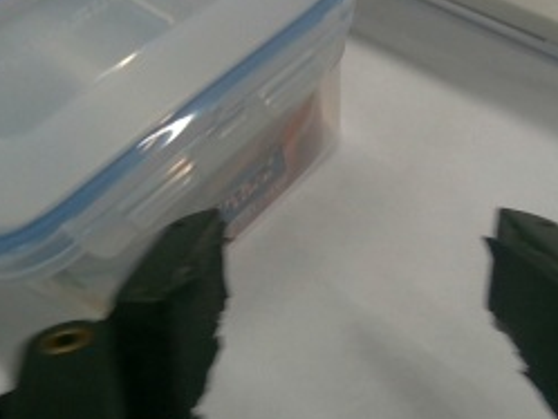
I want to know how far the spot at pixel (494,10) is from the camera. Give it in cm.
20.1 cm
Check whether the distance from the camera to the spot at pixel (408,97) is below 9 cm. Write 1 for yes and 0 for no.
0
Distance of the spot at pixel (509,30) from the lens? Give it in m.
0.200 m
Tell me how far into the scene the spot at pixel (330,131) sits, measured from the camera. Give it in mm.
188 mm
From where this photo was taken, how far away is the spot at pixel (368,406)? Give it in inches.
5.4 in
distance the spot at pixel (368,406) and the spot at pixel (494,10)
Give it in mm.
169 mm
